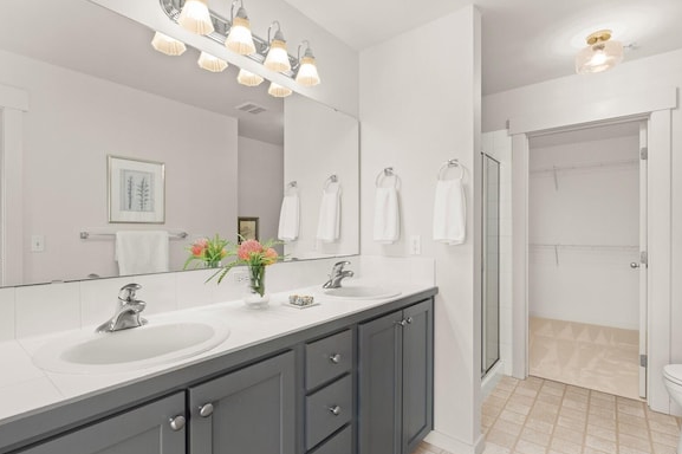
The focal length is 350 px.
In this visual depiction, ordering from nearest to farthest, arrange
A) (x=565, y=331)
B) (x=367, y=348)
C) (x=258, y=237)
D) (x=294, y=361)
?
(x=294, y=361)
(x=367, y=348)
(x=258, y=237)
(x=565, y=331)

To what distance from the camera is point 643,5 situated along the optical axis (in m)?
1.98

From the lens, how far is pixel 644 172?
2.59 meters

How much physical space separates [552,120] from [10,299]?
3434mm

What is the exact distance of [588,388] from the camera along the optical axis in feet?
9.01

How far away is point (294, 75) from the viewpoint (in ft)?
6.50

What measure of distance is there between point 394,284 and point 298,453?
45.8 inches

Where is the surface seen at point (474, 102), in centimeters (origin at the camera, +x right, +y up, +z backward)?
(73, 69, -196)

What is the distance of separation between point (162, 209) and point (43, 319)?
0.54 metres

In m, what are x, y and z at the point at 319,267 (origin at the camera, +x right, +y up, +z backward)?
(-0.13, -0.25, -2.17)

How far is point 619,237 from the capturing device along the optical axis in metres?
4.22

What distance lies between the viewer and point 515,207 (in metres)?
3.04

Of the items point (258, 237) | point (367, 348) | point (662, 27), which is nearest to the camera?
point (367, 348)

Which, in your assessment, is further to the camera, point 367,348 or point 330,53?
point 330,53

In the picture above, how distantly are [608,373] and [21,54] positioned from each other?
4191mm

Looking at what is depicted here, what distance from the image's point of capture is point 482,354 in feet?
8.86

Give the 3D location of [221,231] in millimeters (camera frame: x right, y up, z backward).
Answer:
(-565, -20, -1655)

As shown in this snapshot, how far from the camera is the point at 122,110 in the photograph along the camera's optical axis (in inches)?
52.4

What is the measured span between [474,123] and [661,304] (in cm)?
190

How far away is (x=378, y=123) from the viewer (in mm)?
2346

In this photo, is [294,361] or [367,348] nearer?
[294,361]

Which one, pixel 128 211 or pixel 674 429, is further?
pixel 674 429

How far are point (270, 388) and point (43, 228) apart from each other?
0.91 metres
